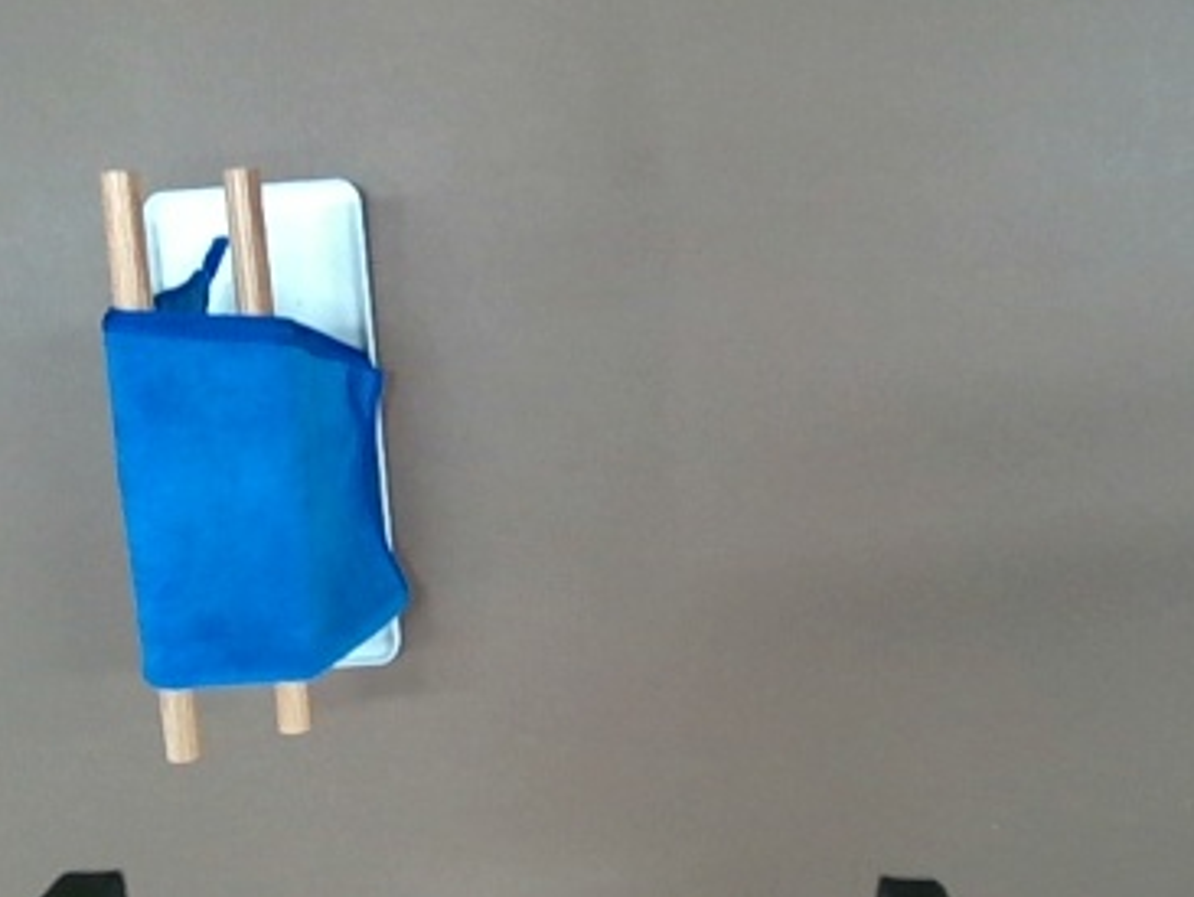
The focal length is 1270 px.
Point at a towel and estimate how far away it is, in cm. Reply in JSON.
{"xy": [249, 500], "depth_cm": 52.4}
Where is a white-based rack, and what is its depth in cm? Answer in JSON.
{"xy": [318, 220], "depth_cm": 61.3}
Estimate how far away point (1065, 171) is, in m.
0.608
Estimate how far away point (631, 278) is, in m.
0.620
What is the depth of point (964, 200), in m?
0.611
